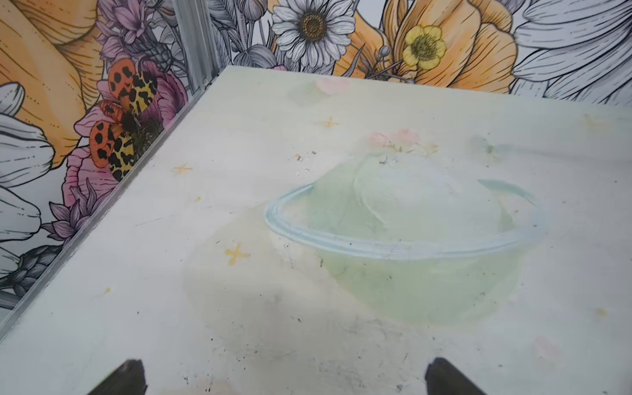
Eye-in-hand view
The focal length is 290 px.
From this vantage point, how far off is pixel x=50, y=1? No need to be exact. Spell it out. Ten inches
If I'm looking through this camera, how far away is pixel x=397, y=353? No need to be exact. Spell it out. Eight inches
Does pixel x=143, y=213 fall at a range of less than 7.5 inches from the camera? No
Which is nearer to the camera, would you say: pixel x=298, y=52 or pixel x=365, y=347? Pixel x=365, y=347
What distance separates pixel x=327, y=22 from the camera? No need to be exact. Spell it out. Eighteen inches
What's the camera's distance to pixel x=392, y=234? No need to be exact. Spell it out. Eleven inches
